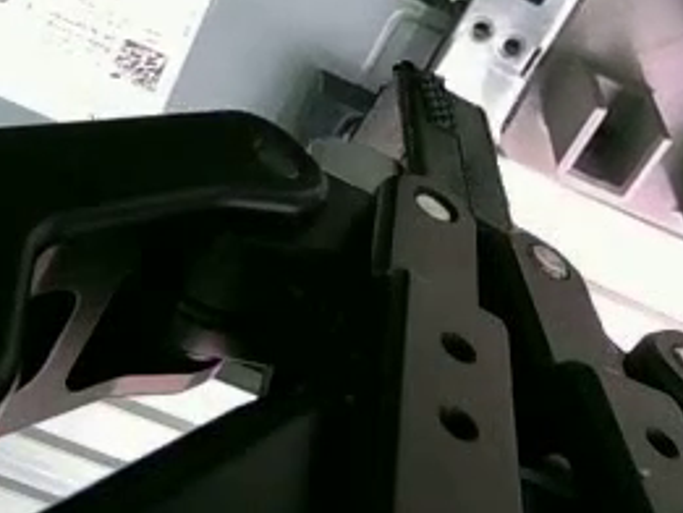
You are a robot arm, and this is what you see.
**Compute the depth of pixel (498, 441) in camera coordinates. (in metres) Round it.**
about 0.08 metres

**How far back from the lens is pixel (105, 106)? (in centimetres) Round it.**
about 22 centimetres

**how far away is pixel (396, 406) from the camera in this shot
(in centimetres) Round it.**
about 8 centimetres

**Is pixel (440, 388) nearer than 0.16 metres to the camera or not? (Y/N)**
Y

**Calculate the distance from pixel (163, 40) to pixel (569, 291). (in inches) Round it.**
about 5 inches

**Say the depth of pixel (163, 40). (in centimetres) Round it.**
about 22 centimetres

